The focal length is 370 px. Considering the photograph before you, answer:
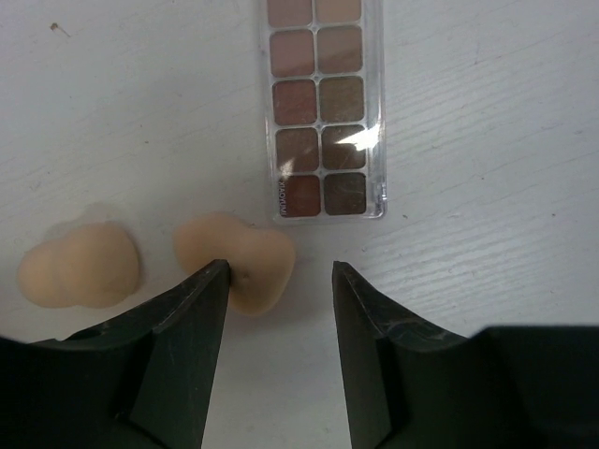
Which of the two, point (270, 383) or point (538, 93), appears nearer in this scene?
point (538, 93)

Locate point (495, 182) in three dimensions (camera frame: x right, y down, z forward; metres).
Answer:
(0.093, -0.021, 0.167)

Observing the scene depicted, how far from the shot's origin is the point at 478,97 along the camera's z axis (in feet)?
0.532

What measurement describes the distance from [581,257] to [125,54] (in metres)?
0.234

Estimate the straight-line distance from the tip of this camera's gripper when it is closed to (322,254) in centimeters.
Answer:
3.6

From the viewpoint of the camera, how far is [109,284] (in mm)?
162

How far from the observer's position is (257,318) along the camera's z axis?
18.7 centimetres

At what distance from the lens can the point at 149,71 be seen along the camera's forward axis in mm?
172

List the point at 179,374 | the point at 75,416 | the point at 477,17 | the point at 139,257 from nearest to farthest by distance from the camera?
the point at 75,416 < the point at 179,374 < the point at 477,17 < the point at 139,257

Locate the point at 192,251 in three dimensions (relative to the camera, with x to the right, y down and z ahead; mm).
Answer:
(-46, 11, 168)

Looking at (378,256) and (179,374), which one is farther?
(378,256)

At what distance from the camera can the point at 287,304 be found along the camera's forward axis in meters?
0.184

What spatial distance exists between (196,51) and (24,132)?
0.096 m

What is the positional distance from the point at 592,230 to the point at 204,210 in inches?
7.16

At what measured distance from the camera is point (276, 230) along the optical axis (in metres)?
0.176

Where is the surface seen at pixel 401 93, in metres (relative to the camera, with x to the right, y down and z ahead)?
(0.049, -0.061, 0.164)

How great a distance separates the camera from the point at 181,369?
0.089 m

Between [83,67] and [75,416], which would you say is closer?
[75,416]

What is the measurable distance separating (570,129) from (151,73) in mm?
192

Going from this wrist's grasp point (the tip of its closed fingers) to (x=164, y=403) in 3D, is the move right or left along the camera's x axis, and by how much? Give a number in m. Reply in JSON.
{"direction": "left", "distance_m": 0.022}

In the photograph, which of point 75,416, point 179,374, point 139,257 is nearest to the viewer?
point 75,416

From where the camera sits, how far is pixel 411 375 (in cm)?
5.1

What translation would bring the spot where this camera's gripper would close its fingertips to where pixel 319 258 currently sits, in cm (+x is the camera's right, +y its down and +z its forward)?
(1.9, -0.2, 3.0)

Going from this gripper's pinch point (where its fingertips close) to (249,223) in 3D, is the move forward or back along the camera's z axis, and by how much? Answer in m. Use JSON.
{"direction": "forward", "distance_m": 0.030}

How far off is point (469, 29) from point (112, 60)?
0.535 ft

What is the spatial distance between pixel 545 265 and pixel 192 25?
0.651ft

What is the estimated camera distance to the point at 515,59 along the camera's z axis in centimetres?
15.9
